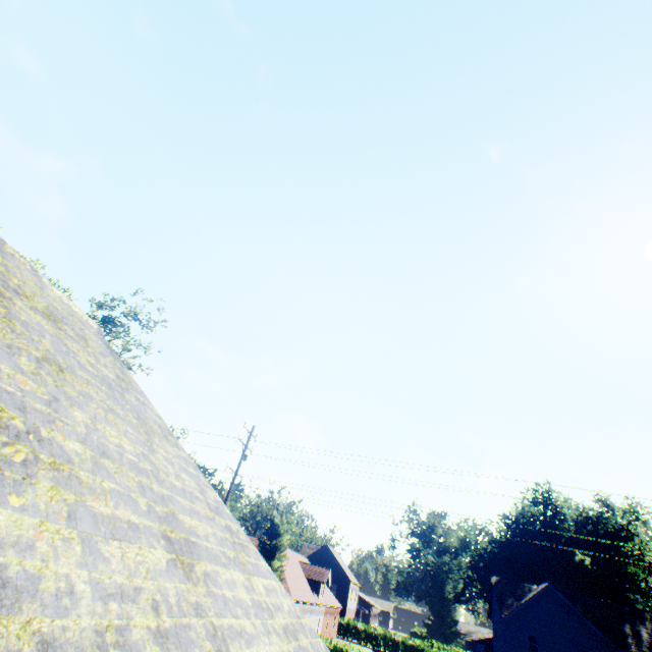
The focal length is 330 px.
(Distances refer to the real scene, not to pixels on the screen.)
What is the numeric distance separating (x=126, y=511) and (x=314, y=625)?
46540 mm

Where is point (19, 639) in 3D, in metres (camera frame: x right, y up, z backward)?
(-1.72, -1.77, -1.84)

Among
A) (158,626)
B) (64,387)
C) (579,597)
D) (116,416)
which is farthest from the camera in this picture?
(579,597)

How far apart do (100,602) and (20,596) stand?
2.21 ft

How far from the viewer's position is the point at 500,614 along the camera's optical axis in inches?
1494

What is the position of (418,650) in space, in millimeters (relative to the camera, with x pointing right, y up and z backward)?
(13089, -46064, -46281)

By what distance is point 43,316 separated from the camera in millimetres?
4930

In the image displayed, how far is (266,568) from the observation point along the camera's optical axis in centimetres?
646

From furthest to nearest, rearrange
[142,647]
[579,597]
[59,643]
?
[579,597] → [142,647] → [59,643]

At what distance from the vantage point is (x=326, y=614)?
4184cm

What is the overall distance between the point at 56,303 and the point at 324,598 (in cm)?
5073

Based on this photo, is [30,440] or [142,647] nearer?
[142,647]

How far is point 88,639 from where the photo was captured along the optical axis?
2.20 m

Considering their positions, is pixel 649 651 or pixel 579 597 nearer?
pixel 649 651

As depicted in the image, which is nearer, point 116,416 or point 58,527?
point 58,527

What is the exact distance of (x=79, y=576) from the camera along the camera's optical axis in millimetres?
2469

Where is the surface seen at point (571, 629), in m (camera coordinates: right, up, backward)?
(27.17, -33.61, -36.16)

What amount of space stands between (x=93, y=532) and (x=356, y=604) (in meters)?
76.2

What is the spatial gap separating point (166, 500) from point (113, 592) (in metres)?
1.99

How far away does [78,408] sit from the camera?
13.4ft

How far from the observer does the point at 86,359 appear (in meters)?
5.32

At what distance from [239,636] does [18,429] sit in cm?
345

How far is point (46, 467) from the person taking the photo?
291cm
